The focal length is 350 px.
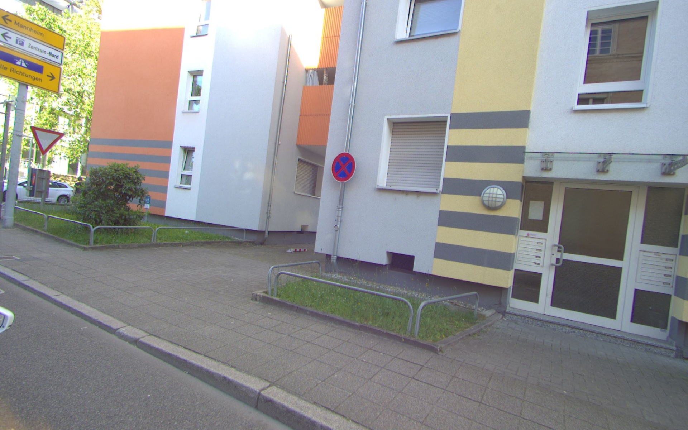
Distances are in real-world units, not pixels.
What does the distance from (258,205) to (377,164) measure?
6.13m

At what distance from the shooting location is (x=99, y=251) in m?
8.00

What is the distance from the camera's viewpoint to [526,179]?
19.6ft

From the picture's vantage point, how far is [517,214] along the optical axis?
566 cm

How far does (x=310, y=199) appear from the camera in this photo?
1467cm

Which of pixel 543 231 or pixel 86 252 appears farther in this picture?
pixel 86 252

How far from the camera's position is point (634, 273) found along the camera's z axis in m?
5.24

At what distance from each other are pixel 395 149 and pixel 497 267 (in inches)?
115

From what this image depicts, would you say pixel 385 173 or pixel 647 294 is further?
pixel 385 173

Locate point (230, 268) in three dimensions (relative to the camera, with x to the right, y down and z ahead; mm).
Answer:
(-2491, 917, 7657)

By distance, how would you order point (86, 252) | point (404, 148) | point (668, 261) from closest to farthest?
point (668, 261) < point (404, 148) < point (86, 252)

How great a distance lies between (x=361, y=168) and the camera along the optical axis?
23.3ft

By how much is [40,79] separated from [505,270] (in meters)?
12.4

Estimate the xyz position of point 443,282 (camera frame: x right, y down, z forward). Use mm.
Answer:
(1776, 1011, 6384)

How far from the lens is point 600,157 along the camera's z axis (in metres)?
5.16

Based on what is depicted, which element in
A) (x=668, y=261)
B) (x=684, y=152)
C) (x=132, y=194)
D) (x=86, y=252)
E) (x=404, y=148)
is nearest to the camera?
(x=684, y=152)

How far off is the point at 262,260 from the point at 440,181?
502cm

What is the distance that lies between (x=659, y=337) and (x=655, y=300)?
513 millimetres

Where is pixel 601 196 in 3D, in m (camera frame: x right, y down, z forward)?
(4.77, -0.50, 6.59)

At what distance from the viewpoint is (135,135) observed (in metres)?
14.6

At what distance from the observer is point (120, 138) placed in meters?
15.1

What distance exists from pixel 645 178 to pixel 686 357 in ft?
7.71

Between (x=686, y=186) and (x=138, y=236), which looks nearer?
(x=686, y=186)
